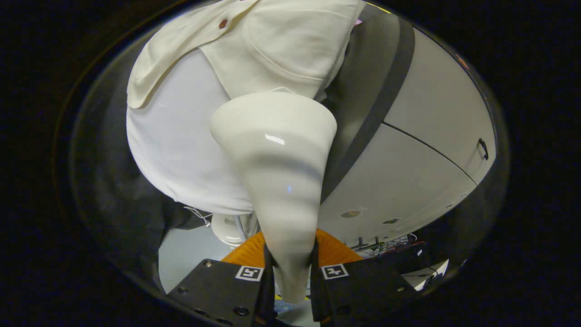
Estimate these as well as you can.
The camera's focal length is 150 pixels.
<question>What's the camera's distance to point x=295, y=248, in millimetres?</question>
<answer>~88mm</answer>
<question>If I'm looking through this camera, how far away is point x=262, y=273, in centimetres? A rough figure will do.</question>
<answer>~6cm</answer>
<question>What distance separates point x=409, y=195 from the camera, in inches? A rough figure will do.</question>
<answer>~7in</answer>
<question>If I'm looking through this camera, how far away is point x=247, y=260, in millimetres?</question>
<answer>~79mm</answer>
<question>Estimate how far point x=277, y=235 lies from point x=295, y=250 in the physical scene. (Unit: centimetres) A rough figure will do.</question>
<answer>~2cm</answer>
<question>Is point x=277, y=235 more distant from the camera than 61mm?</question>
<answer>yes</answer>
